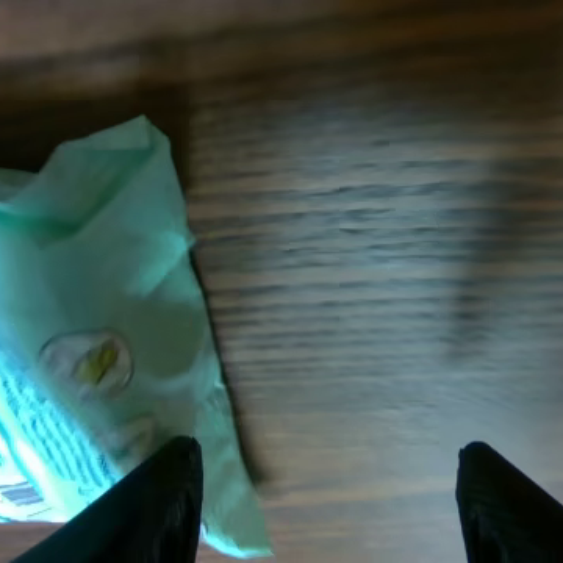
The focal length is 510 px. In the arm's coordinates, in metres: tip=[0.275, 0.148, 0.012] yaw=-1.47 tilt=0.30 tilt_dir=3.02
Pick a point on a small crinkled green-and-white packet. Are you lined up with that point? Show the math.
Small crinkled green-and-white packet: at (28, 357)
Spot straight below the gripper: (341, 373)
Error right in the picture ~ -0.038 m
Error up in the picture ~ 0.039 m
Picture right, in the arm's axes = (cos(yaw), sin(yaw)) = (cos(-1.47), sin(-1.47)) = (0.101, -0.995)
Picture up, in the arm's axes = (-sin(yaw), cos(yaw)) = (0.995, 0.101)
Move = error right * picture right + error up * picture up = -0.038 * (0.101, -0.995) + 0.039 * (0.995, 0.101) = (0.035, 0.042) m
New position = tip + move = (0.275, 0.148) + (0.035, 0.042) = (0.310, 0.190) m
Length of the move = sqrt(0.035**2 + 0.042**2) = 0.055 m
Lined up (within 0.02 m)? 0.055 >= 0.02, so no
